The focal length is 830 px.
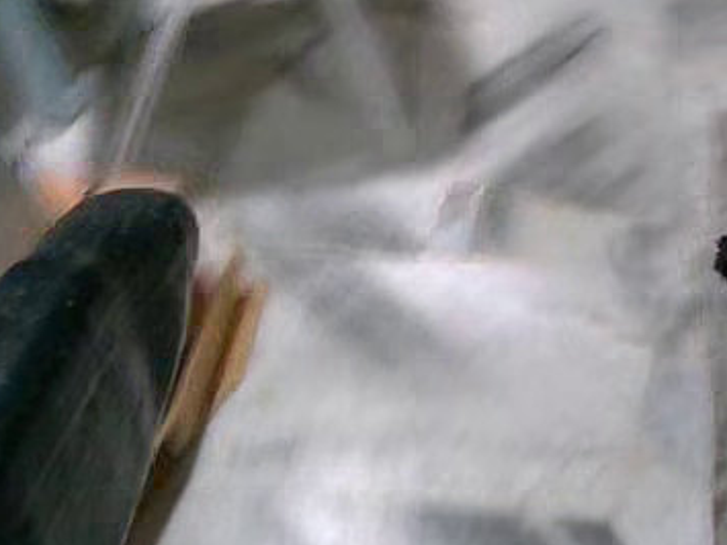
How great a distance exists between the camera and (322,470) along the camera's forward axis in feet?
2.934

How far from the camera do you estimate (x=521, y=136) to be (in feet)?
3.845

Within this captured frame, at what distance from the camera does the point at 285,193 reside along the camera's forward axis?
114.2cm

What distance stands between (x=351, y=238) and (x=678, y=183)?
0.441 metres

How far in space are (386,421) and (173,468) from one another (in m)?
0.226

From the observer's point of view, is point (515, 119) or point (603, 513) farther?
point (515, 119)

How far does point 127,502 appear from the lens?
0.088 m

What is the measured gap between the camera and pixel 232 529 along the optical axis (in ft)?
2.848

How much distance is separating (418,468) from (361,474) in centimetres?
5.9

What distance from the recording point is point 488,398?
92.2 cm

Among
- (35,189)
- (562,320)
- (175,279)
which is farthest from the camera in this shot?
(562,320)

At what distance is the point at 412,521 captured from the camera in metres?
0.855

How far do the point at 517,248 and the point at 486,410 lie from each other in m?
0.226

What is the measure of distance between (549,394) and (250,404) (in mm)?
326

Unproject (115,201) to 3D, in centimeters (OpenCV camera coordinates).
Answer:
(-2.9, -0.8, 9.9)

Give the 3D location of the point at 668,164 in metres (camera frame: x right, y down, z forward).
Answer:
(0.415, -0.146, 1.112)

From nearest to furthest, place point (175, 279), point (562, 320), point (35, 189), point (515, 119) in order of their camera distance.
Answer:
point (175, 279) < point (35, 189) < point (562, 320) < point (515, 119)

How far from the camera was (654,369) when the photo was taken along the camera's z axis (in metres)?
0.923

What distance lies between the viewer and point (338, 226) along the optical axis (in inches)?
43.10

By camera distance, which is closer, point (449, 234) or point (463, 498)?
point (463, 498)

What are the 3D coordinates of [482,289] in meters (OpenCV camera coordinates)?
(0.143, 0.020, 1.009)

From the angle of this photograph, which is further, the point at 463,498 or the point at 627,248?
the point at 627,248

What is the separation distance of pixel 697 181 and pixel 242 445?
66.7cm
